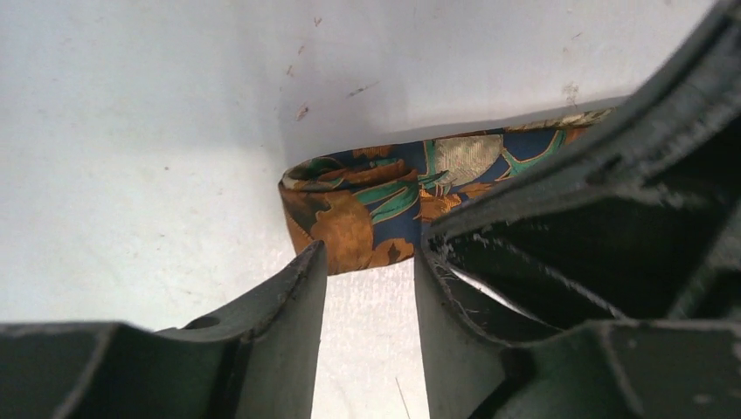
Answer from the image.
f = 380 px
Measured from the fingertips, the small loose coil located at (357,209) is 2.5 centimeters away.
